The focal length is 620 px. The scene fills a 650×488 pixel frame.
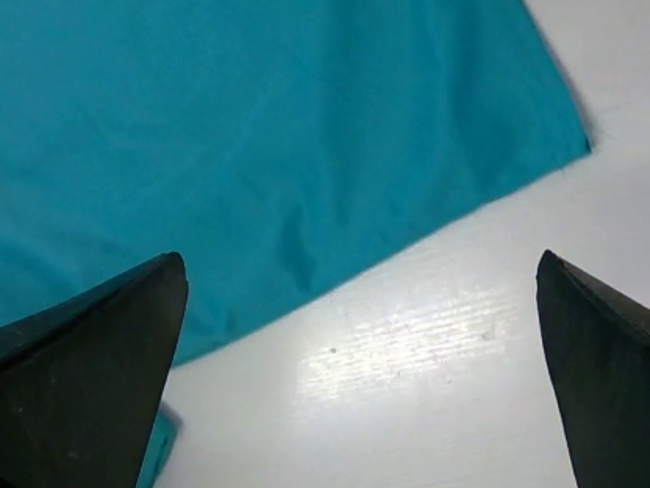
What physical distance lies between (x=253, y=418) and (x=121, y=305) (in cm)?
33.6

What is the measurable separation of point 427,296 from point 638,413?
0.913 ft

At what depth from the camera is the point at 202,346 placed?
436 millimetres

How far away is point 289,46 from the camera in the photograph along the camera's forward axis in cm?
37.0

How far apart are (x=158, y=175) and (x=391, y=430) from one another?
0.749ft

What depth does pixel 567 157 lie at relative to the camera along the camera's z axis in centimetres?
31.5

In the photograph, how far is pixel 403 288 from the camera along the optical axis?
1.219ft

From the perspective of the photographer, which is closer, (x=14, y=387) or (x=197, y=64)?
(x=14, y=387)

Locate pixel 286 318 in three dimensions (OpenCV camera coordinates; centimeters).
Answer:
(-2.4, 4.8, 41.0)

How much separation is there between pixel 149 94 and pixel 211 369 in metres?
0.194

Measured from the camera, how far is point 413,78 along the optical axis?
341mm

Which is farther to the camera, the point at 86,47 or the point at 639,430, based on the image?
the point at 86,47

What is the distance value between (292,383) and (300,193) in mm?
128

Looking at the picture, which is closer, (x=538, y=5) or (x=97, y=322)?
(x=97, y=322)

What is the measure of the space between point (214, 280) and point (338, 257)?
0.092 m

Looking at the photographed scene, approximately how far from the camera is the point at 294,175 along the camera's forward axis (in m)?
0.385

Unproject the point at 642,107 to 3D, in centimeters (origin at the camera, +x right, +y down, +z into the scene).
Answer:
(16.3, -7.0, 29.6)

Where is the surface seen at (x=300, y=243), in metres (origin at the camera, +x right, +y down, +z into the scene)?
(-0.015, -0.001, 0.391)

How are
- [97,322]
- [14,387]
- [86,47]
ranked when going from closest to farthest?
[14,387]
[97,322]
[86,47]

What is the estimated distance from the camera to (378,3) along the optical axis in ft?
1.120

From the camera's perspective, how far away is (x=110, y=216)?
45.2cm

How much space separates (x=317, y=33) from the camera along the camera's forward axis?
361 mm

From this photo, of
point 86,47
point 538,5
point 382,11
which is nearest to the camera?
point 538,5
